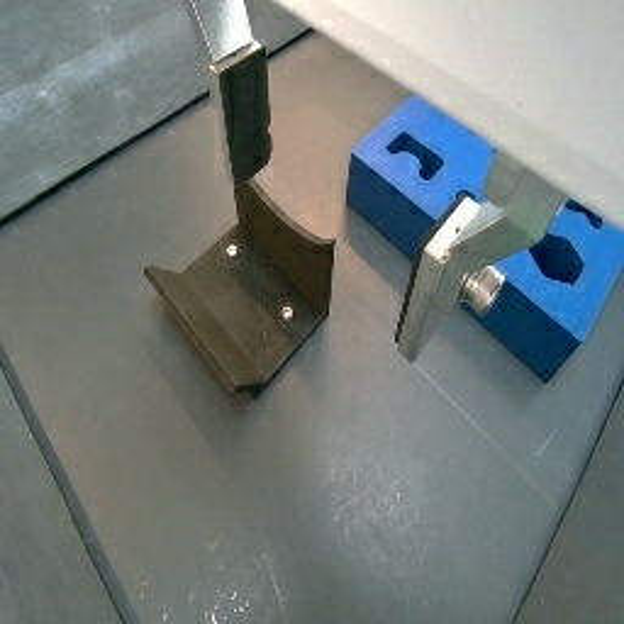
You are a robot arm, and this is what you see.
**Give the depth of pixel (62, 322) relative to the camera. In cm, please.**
33.9 cm, roughly.

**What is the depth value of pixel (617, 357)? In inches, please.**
About 12.9 in.

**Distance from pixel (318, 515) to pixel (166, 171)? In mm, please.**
Estimated: 322 mm.

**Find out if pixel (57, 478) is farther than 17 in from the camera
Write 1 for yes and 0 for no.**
0

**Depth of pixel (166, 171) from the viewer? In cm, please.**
Looks like 42.7 cm.

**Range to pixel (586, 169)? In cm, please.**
Maybe 6.4 cm.

